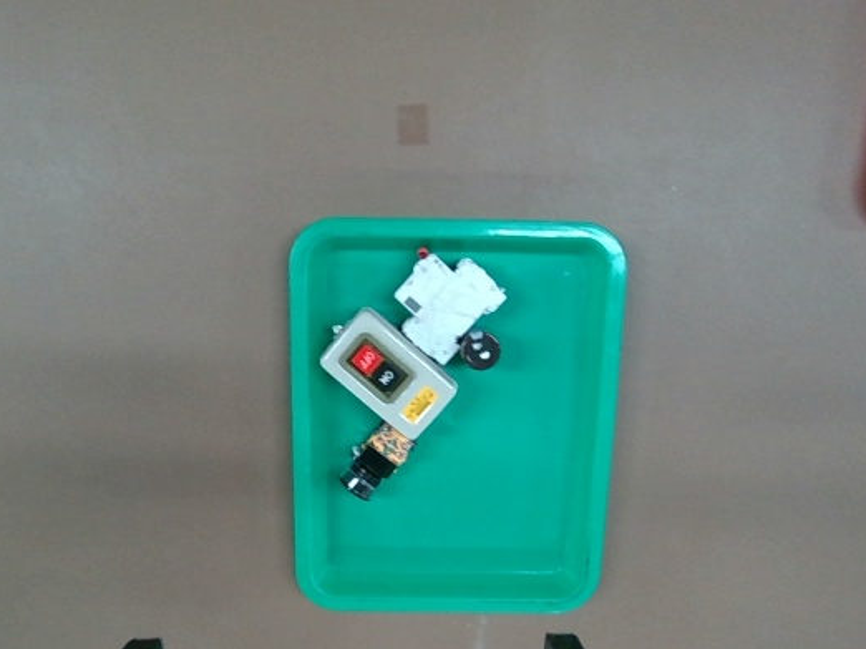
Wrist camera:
Width across the green tray, please. No need to be exact. -> 263 mm.
depth from camera for the green tray
No need to be exact. -> 577 mm.
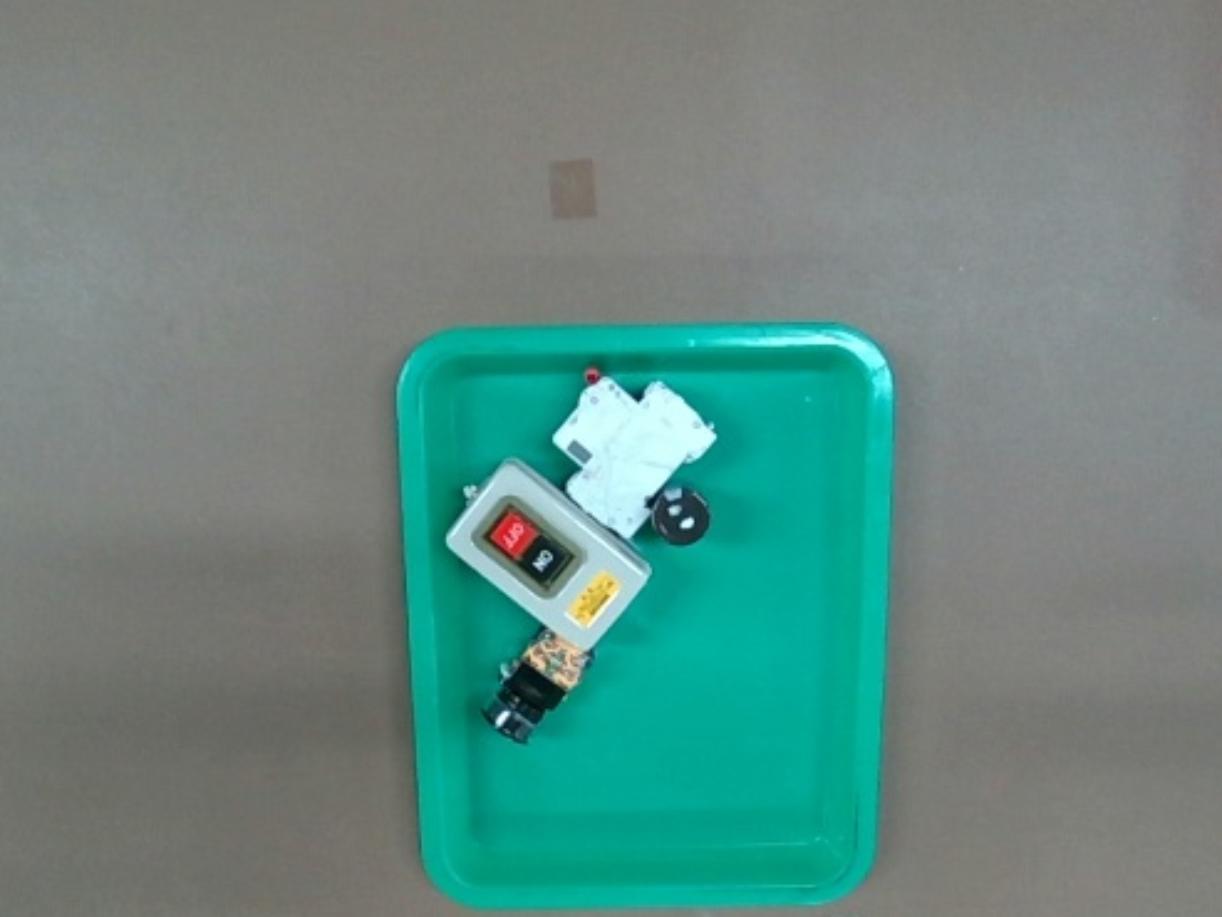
depth from camera for the green tray
No need to be exact. -> 579 mm.
